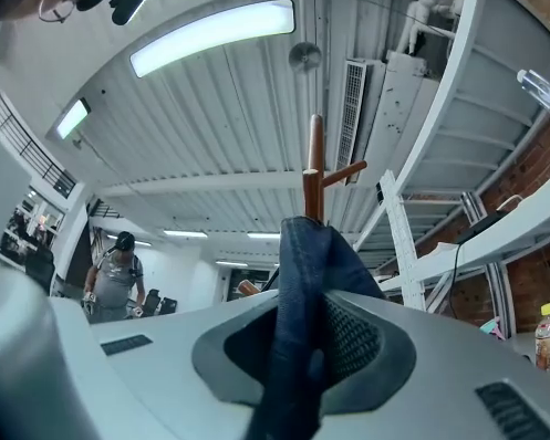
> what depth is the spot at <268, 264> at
5.06 m
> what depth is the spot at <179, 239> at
5.38 m
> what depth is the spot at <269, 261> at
4.97 m
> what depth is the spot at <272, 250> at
4.87 m
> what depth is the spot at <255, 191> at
2.68 m
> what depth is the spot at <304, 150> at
1.81 m
